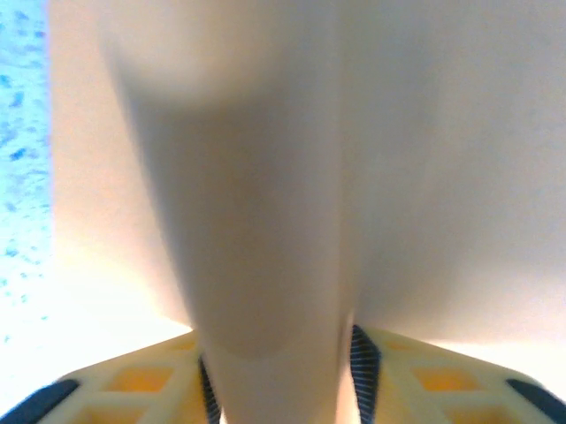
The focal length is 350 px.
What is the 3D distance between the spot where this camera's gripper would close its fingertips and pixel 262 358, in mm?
12

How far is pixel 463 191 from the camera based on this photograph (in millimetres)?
80

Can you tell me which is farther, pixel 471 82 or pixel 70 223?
pixel 70 223

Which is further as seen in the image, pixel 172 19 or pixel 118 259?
pixel 118 259

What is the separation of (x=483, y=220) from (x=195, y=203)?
6.9 cm

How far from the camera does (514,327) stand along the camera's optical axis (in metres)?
0.09

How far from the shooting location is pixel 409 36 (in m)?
0.07

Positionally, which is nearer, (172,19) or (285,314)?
(172,19)

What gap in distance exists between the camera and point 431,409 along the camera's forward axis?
2.15 inches

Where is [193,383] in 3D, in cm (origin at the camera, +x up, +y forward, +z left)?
(-3.2, 6.5, 1.7)

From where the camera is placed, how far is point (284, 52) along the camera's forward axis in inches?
2.77

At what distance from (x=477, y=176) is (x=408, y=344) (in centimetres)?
4.1

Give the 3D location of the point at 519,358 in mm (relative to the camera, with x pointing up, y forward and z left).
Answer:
(-40, 95, -65)

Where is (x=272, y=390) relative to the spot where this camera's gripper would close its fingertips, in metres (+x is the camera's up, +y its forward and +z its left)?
(-0.019, 0.011, 0.005)

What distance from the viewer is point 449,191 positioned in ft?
0.26

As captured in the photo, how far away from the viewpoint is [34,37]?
0.249 feet

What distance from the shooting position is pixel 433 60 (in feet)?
0.23

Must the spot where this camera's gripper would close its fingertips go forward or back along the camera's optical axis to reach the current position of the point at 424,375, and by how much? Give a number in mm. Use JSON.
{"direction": "back", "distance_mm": 23}

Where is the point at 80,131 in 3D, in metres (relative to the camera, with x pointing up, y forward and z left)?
(0.020, 0.083, 0.049)

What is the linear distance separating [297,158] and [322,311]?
1.63 inches

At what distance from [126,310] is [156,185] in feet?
0.14

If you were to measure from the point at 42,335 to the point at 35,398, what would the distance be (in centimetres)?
6.2

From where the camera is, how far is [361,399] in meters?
0.08

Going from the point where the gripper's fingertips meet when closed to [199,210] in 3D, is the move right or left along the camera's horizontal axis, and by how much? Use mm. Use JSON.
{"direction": "left", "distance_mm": 22}

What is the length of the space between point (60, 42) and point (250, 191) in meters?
0.05
